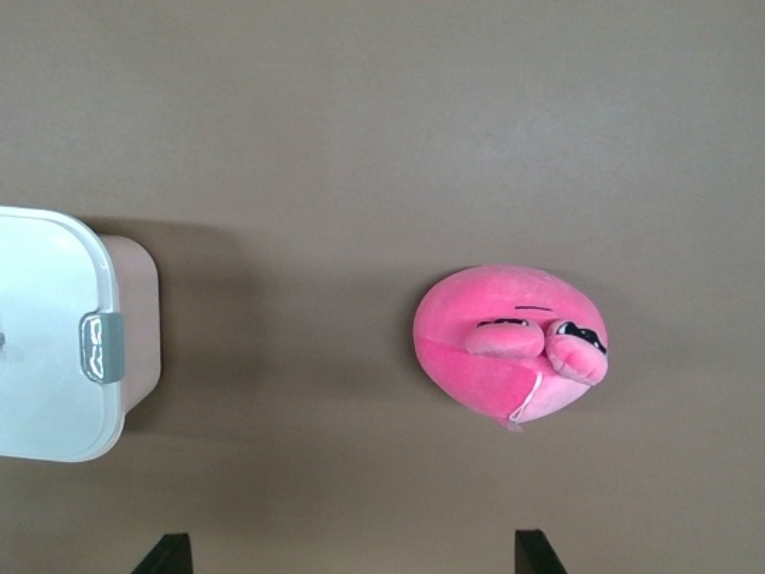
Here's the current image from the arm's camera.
The in-plane displacement between the gripper axis and the small bright-pink plush toy amounts to 10.6 cm to the right and 3.1 cm up.
The range from the camera to the small bright-pink plush toy is 42.3 cm.
